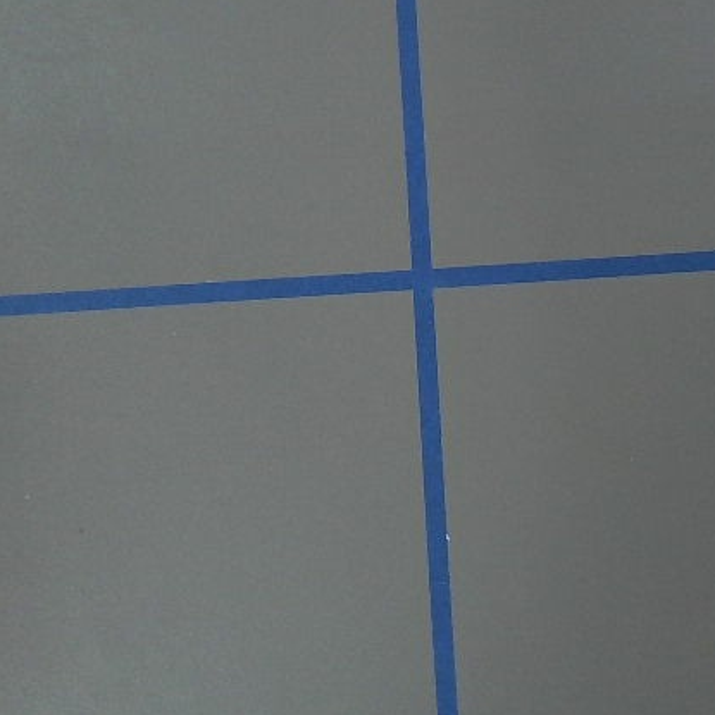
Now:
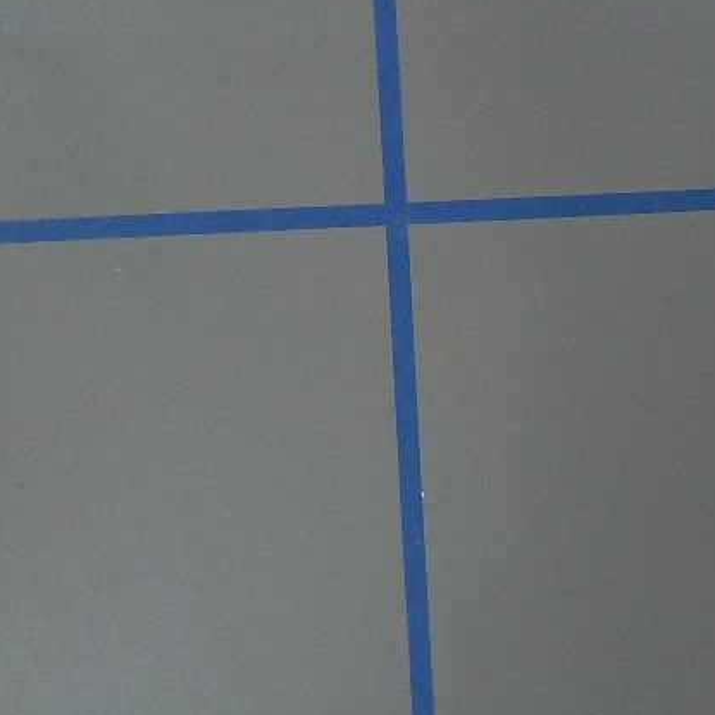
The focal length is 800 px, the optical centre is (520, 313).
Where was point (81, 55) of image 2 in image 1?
[143, 143]
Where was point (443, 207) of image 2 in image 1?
[465, 272]
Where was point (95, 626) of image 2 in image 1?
[147, 663]
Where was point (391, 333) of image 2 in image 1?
[418, 387]
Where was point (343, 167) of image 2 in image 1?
[374, 238]
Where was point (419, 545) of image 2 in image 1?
[445, 586]
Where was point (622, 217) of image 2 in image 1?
[629, 278]
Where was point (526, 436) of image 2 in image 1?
[543, 482]
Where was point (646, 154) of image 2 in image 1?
[650, 220]
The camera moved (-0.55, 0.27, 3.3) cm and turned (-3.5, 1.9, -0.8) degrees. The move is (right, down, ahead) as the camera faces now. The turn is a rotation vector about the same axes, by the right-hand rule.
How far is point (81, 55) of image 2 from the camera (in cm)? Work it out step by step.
Match in image 1: (143, 143)
Lens distortion: small
Corrected for the turn = (143, 143) rotated by (3.5, -1.9, 0.8) degrees = (107, 82)
Shift in y = 82 - 55 = 27 px
Pixels from centre = 82 - 313 = -231 px
Depth = (focal length * move down - pixels from centre * move ahead) / shift = (800 * 0.27 - (-231) * 3.3) / 27 = (216 - (-762.3)) / 27 = 978.3 / 27 = 36.2 cm
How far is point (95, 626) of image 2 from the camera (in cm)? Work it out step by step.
Match in image 1: (147, 663)
Lens distortion: small
Corrected for the turn = (147, 663) rotated by (3.5, -1.9, 0.8) degrees = (119, 606)
Shift in x = 119 - 95 = 24 px
Pixels from centre = 119 - 520 = -401 px
Depth = (focal length * move right - pixels from centre * move ahead) / shift = (800 * (-0.55) - (-401) * 3.3) / 24 = (-440 - (-1323.3)) / 24 = 883.3 / 24 = 36.8 cm
